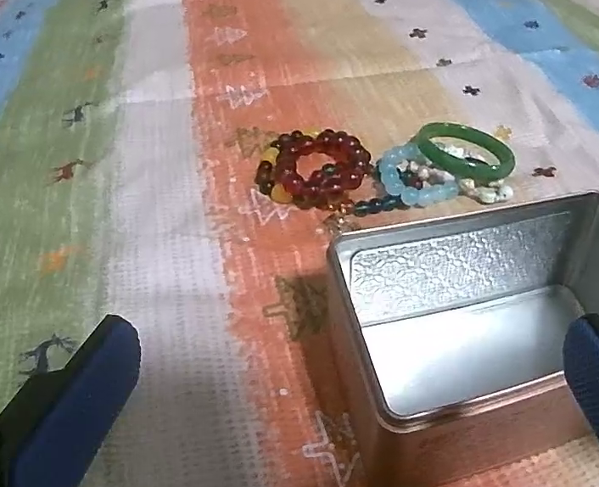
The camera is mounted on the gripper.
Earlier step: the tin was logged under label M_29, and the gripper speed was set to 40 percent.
Check whether the distance from the camera to the spot at pixel 218,460 is below 41 cm. Answer in JSON. -> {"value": true}
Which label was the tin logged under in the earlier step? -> The tin was logged under label M_29.
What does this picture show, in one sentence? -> A gripper is held over a colourful striped cloth with an open metal tin and a group of beaded bracelets and a bangle on it.
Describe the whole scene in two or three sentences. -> A patterned cloth with green, white, orange and blue stripes covers the surface. An empty open metal tin sits at the lower right, with several beaded bracelets and a smooth bangle lying behind it. The dark blue tips of a gripper show at the left and right edges.
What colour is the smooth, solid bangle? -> Green
